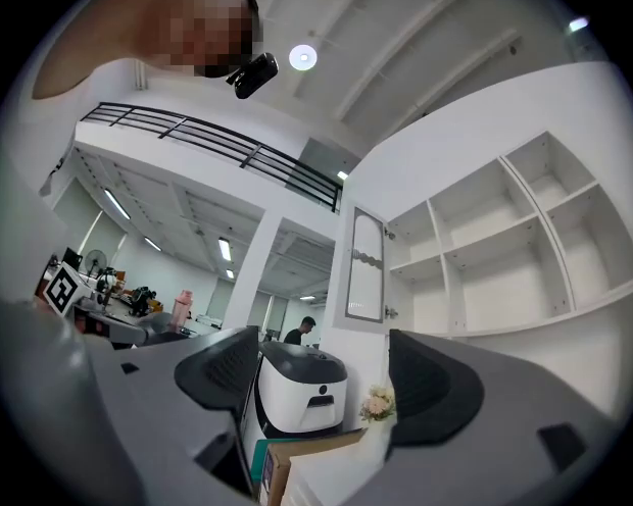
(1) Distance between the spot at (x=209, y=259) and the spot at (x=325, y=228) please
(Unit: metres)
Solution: 4.45 m
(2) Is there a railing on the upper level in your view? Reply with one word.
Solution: Yes
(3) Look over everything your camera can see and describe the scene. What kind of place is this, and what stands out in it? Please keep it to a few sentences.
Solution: This is a bright indoor room with white walls, a high ceiling and an upper level with a black railing. White shelving with empty compartments is on the right, a white and dark grey appliance is near the centre with a bunch of flowers beside it, and a cluttered work area is on the left. One person, with a pixelated face, is at the top left, and another in dark clothing is in the background.
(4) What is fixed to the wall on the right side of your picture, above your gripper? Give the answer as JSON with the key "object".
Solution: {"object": "white shelving with empty compartments"}
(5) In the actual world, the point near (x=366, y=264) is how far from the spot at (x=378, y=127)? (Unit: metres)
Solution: 5.05 m
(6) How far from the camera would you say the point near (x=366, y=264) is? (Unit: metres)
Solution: 0.69 m
